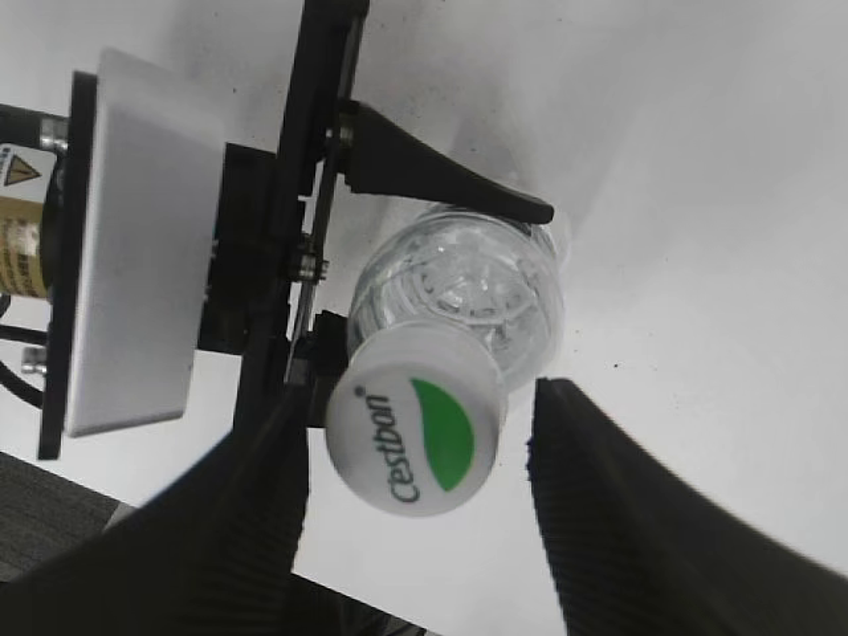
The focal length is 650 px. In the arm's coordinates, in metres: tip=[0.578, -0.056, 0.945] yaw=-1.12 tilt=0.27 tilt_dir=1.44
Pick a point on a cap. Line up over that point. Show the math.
Cap: at (414, 439)
Where the gripper would land: (421, 430)
Error right in the image ≈ 0.002 m
Error up in the image ≈ 0.006 m
Image right, in the arm's axes = (cos(yaw), sin(yaw)) = (cos(-1.12), sin(-1.12)) = (0.436, -0.900)
Image up, in the arm's axes = (-sin(yaw), cos(yaw)) = (0.900, 0.436)
Move = error right × image right + error up × image up = 0.002 × (0.436, -0.900) + 0.006 × (0.900, 0.436) = (0.006, 0.001) m
Goal = tip + move = (0.578, -0.056) + (0.006, 0.001) = (0.584, -0.055) m
Length of the move = √(0.006² + 0.001²) = 0.006 m
Already lined up (within 0.02 m)? 0.006 < 0.02, so yes
